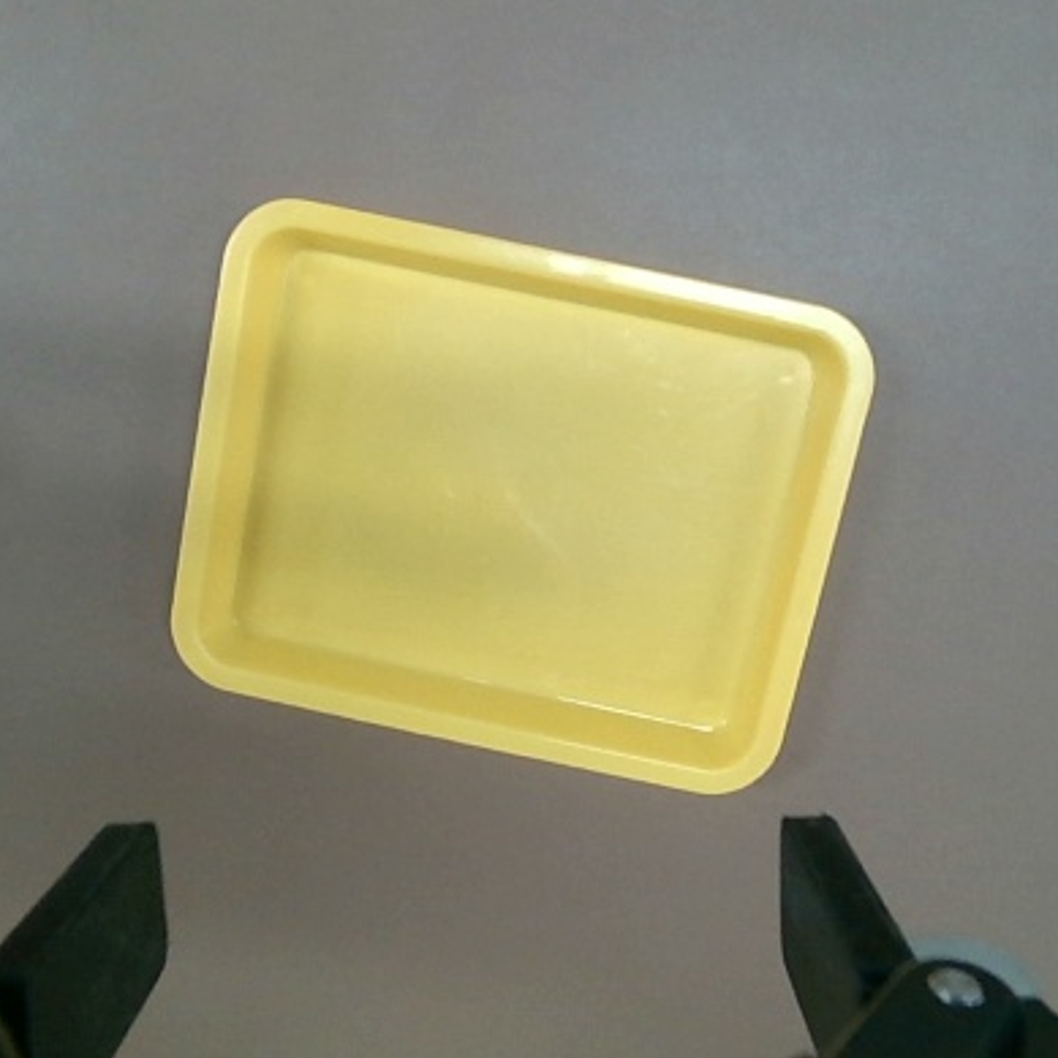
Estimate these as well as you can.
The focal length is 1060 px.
[request] Looking at the yellow tray, how wide is it?
[reply] 33.1 centimetres
[request] What distance separates the yellow tray from the camera?
[reply] 57.0 centimetres
